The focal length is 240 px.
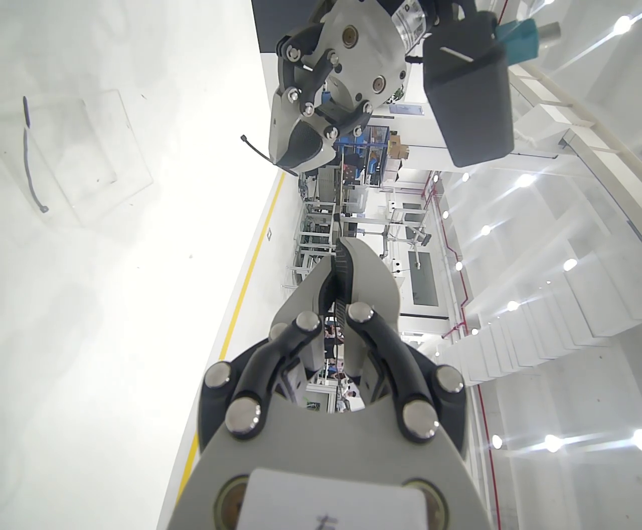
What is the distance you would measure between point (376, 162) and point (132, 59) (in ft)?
18.59

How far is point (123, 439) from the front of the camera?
274 millimetres

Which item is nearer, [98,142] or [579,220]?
[98,142]

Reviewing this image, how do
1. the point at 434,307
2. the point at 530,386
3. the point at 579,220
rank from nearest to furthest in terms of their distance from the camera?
the point at 579,220, the point at 530,386, the point at 434,307

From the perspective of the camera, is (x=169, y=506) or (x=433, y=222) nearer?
(x=169, y=506)

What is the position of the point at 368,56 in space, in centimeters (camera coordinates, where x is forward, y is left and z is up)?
(15.6, -2.7, 13.4)

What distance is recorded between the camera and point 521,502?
365.0 centimetres

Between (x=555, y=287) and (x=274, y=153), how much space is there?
172.11 inches

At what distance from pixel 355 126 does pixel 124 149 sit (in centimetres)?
26.9

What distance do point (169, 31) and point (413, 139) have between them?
607.5 centimetres

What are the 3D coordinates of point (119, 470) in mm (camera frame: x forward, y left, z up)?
(265, 267, -272)

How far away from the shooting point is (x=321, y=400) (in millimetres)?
2713

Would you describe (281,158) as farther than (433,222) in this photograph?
No

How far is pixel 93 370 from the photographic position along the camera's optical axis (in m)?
0.24

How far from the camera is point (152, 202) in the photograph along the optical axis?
0.31m

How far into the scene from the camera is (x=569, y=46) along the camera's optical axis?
3541 millimetres

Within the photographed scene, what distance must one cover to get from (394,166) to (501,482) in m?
6.60

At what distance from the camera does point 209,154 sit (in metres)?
0.43

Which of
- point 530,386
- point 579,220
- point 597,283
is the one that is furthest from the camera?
point 530,386

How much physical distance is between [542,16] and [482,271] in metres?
5.02

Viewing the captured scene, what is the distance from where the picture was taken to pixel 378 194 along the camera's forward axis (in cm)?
658.5

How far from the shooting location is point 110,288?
0.843ft

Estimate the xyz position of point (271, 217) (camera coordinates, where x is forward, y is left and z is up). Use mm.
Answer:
(2884, 679, 463)
